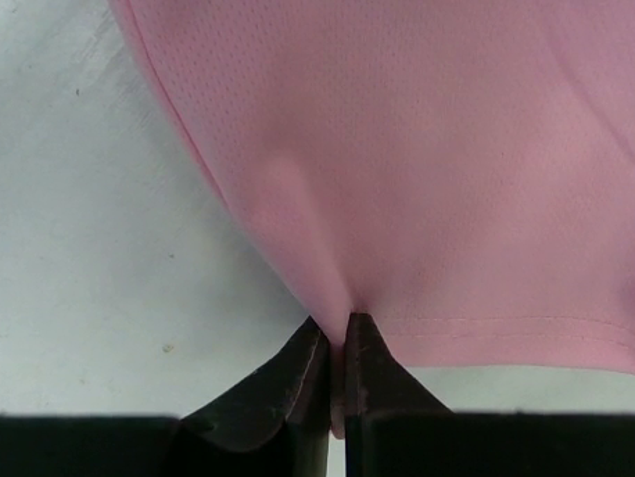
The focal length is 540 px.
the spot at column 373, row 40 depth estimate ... 0.10 m.
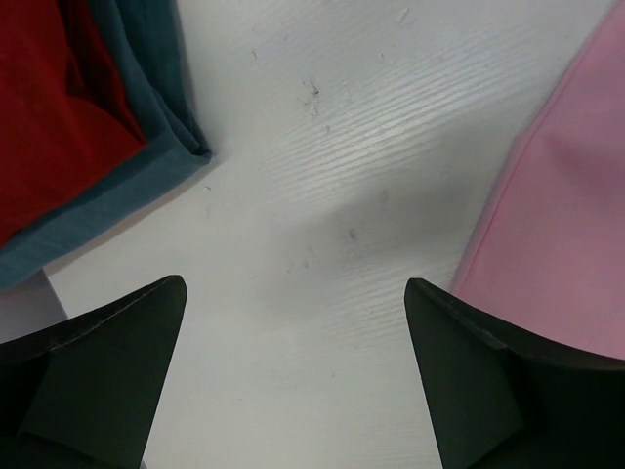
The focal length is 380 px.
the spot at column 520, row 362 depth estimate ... 0.07 m.
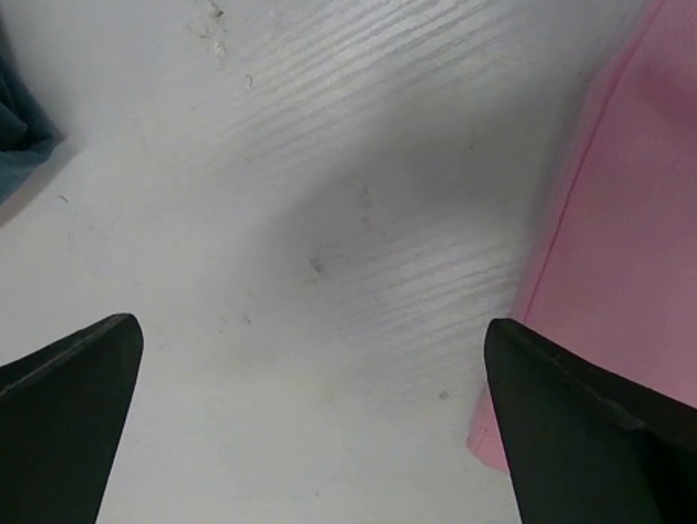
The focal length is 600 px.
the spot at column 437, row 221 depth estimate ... 0.19 m.
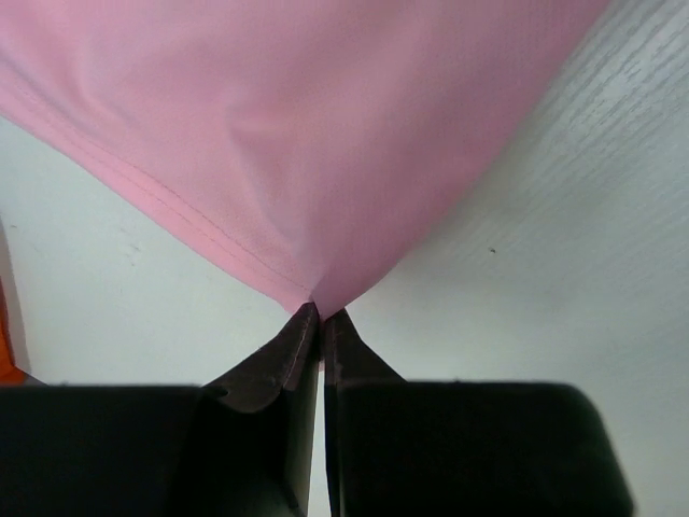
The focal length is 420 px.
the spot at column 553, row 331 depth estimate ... 0.16 m.
